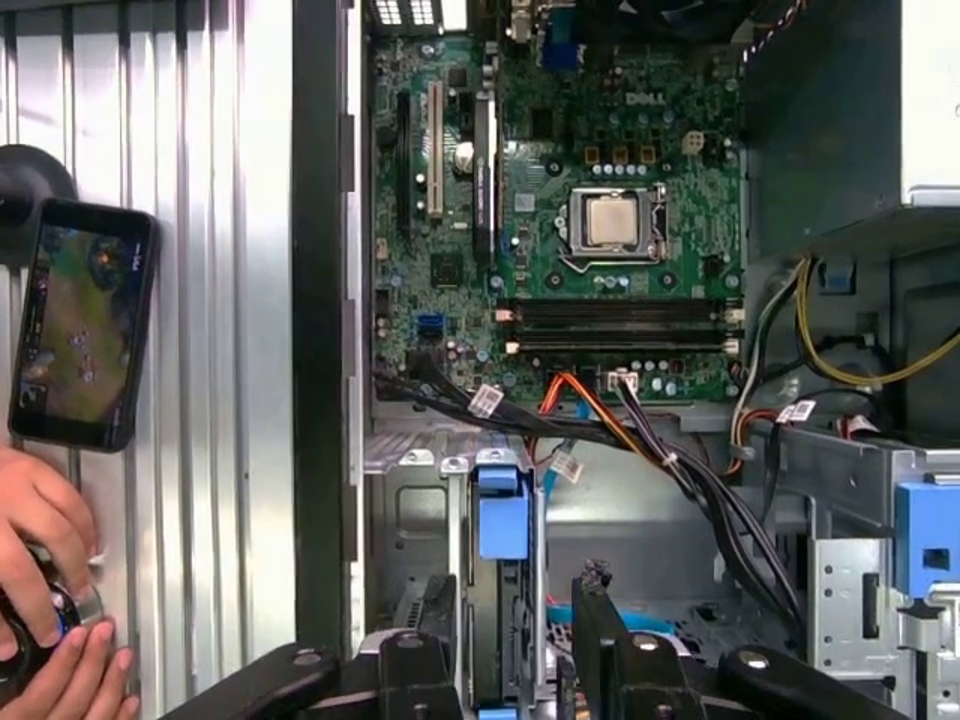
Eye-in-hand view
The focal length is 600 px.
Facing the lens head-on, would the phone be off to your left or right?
Right

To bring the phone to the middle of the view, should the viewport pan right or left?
Left

